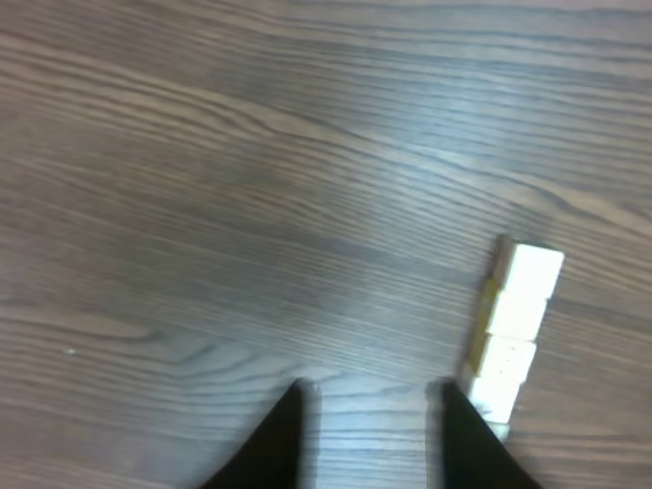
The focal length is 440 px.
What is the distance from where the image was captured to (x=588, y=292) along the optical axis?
0.290 meters

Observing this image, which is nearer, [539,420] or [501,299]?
[501,299]

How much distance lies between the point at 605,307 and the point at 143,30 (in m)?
0.348

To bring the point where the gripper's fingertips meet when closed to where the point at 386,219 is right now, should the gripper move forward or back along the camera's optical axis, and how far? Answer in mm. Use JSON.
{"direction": "forward", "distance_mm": 192}

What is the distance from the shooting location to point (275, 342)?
0.309 meters

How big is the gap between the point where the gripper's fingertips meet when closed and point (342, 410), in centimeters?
24.0

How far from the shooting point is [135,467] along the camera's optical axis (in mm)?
336

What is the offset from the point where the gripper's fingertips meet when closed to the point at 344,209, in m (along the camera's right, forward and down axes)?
(0.004, 0.192, -0.056)

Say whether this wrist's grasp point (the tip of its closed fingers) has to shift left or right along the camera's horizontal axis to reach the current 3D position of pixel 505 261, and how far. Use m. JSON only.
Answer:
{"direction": "right", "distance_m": 0.107}

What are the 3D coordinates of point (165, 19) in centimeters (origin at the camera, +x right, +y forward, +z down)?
(-9.4, 26.7, -13.2)

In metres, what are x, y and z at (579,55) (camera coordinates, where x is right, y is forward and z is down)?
(0.157, 0.258, -0.117)

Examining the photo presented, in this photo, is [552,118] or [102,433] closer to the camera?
[552,118]

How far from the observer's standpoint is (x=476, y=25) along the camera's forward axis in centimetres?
25.8

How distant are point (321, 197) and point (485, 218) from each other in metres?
0.109

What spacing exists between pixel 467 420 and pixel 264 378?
26.2cm

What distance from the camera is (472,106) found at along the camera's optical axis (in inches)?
10.55

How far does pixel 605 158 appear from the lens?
0.270m

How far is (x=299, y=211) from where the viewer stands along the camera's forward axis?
288 millimetres

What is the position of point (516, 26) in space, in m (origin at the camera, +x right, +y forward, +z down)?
(0.116, 0.257, -0.132)

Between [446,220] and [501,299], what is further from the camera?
[446,220]

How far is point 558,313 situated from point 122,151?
0.307 m

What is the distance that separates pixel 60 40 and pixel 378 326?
0.861ft

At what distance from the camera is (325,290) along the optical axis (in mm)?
299

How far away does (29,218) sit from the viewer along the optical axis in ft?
0.978

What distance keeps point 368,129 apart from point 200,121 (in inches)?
4.08
